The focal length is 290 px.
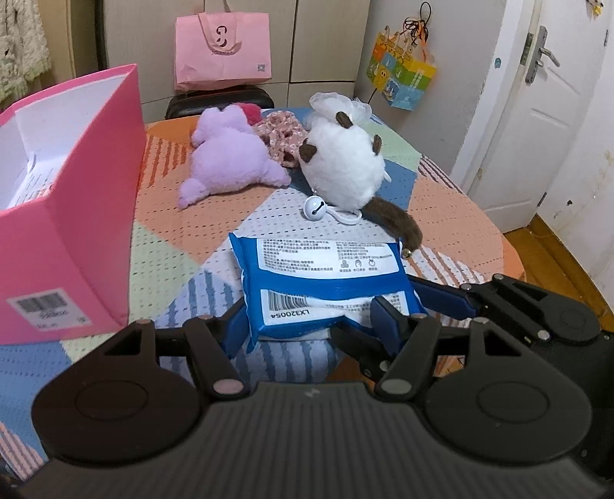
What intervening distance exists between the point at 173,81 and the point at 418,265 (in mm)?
1027

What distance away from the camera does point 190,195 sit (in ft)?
0.790

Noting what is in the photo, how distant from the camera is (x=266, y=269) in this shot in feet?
0.546

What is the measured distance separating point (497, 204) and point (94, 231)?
137.8cm

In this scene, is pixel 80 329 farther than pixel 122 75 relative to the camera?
No

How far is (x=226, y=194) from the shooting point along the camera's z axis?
0.266m

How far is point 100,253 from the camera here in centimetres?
13.8

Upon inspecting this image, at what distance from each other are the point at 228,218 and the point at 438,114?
0.894 m

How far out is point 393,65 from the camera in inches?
33.00

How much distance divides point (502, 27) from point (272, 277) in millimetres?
919

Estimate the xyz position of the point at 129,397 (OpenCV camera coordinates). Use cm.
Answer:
(-4.1, 3.6, 4.8)

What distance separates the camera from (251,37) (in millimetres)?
769

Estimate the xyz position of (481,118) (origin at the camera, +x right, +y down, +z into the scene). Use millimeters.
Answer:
(544, -378, 736)

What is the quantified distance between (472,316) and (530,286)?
0.046m

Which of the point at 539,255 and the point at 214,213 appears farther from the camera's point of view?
the point at 539,255

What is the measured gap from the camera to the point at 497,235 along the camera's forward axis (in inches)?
10.84

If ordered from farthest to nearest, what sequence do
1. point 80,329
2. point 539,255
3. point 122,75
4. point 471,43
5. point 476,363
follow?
point 539,255 > point 471,43 > point 122,75 > point 80,329 > point 476,363

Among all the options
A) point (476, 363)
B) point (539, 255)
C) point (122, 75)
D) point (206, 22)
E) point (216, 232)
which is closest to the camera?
point (476, 363)

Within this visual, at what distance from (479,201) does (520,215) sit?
559 millimetres

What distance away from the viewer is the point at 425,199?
297 millimetres

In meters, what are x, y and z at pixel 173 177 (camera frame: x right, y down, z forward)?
(-0.146, -0.063, 0.277)

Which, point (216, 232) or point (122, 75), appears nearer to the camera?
point (216, 232)

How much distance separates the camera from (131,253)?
0.202 m
